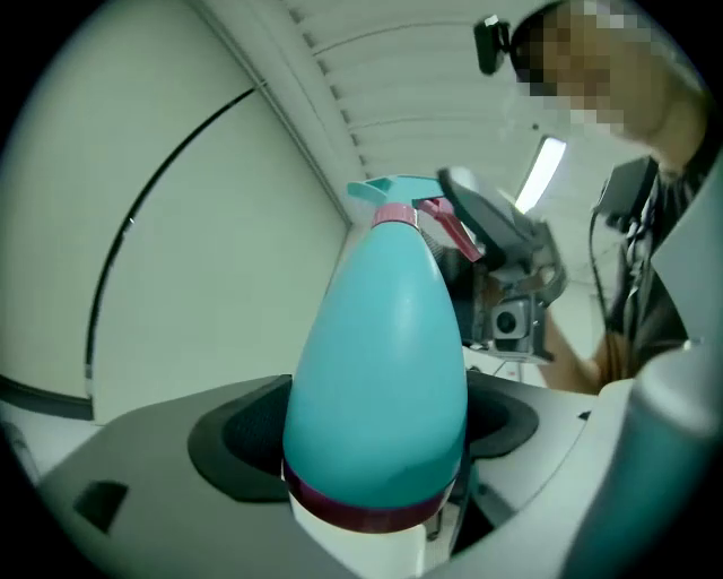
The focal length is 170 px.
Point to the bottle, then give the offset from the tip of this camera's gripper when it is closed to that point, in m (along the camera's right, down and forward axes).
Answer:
(377,372), offset (-0.003, -0.017, -0.040)

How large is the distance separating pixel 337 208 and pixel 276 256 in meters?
1.037

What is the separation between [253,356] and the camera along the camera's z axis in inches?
45.27

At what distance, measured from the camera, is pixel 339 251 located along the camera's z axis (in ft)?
7.055

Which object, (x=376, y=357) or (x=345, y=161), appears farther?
(x=345, y=161)

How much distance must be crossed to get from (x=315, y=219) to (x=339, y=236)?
0.509m

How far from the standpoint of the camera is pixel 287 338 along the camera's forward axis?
150.4cm

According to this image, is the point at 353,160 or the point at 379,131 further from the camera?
the point at 353,160

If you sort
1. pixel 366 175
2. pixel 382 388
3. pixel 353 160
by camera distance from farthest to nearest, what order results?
1. pixel 366 175
2. pixel 353 160
3. pixel 382 388

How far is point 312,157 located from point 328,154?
0.513 ft

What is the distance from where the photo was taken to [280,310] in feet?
4.538

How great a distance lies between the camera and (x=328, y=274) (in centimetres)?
200.6

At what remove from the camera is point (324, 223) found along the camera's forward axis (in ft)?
5.782

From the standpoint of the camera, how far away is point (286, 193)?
1.204 m

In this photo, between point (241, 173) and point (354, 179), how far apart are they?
1.166m

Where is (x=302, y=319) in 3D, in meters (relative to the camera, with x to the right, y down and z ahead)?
(-0.661, 0.305, 1.678)

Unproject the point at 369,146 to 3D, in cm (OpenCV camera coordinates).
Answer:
(3.4, -144.0, 141.8)

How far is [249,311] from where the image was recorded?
3.554 ft
